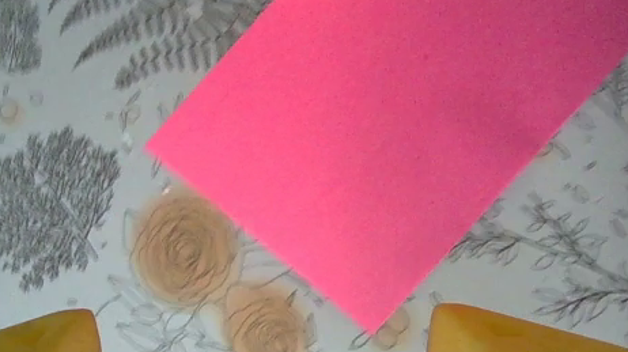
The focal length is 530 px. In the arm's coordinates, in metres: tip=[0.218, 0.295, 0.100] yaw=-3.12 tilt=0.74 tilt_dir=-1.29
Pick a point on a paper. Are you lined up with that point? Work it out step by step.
Paper: at (400, 82)
Spot straight below the gripper: (324, 309)
Error right in the picture ≈ 0.030 m
Error up in the picture ≈ 0.064 m
Picture right, in the arm's axes = (cos(yaw), sin(yaw)) = (cos(-3.12), sin(-3.12)) = (-1.000, -0.022)
Picture up, in the arm's axes = (-sin(yaw), cos(yaw)) = (0.022, -1.000)
Move = error right × picture right + error up × picture up = 0.030 × (-1.000, -0.022) + 0.064 × (0.022, -1.000) = (-0.029, -0.065) m
Target = tip + move = (0.218, 0.295) + (-0.029, -0.065) = (0.189, 0.230) m
Length of the move = √((-0.029)² + (-0.065)²) = 0.071 m
Lined up (within 0.02 m)? 0.071 ≥ 0.02, so no
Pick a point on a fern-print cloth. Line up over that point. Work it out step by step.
Fern-print cloth: at (23, 11)
Spot straight below the gripper: (324, 309)
Error right in the picture ≈ -0.124 m
Error up in the picture ≈ 0.126 m
Picture right, in the arm's axes = (cos(yaw), sin(yaw)) = (cos(-3.12), sin(-3.12)) = (-1.000, -0.022)
Picture up, in the arm's axes = (-sin(yaw), cos(yaw)) = (0.022, -1.000)
Move = error right × picture right + error up × picture up = -0.124 × (-1.000, -0.022) + 0.126 × (0.022, -1.000) = (0.127, -0.123) m
Target = tip + move = (0.218, 0.295) + (0.127, -0.123) = (0.345, 0.172) m
Length of the move = √(0.127² + (-0.123)²) = 0.177 m
Lined up to begin with (within 0.02 m)? 0.177 ≥ 0.02, so no
